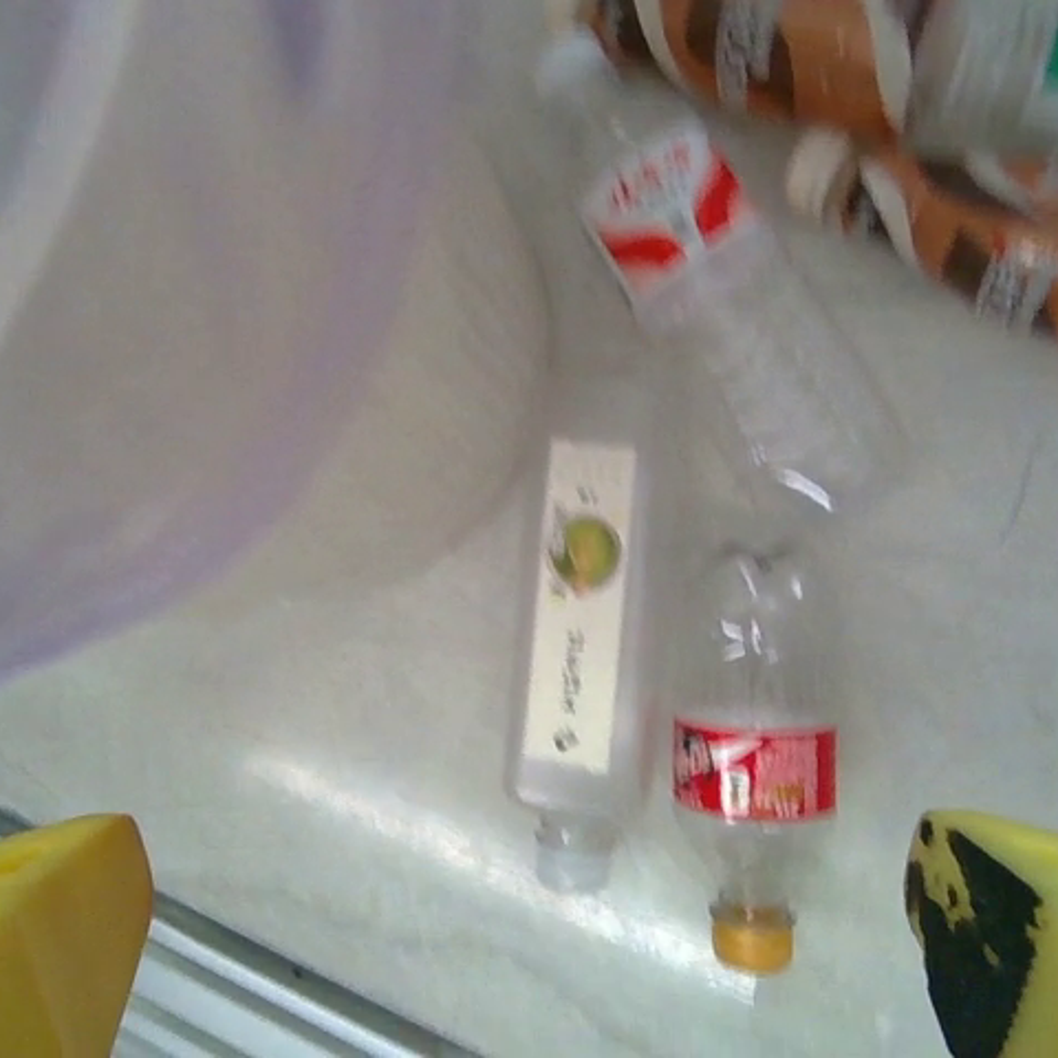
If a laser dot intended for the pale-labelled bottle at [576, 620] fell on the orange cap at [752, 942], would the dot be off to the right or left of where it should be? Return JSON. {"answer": "right"}
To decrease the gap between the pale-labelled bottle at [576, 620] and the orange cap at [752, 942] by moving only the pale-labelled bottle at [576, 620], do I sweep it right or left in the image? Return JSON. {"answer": "right"}
